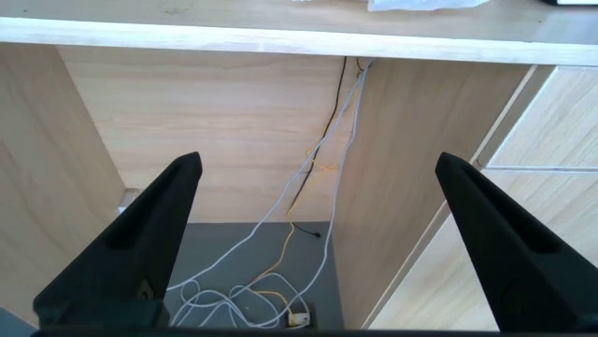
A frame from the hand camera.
Compute the depth of the spot at (522, 136) in camera coordinates.
A) 0.564 metres B) 0.362 metres

B

What's the straight distance from the spot at (408, 63) over to the spot at (414, 295)?
A) 0.914 metres B) 0.446 metres

B

I need to know which is nearer the camera, the spot at (409, 228) or the spot at (521, 24).
A) the spot at (521, 24) B) the spot at (409, 228)

A

How far does the camera sit from the spot at (246, 282)?
A) 0.547 metres B) 1.043 metres C) 0.286 metres D) 1.991 metres

B

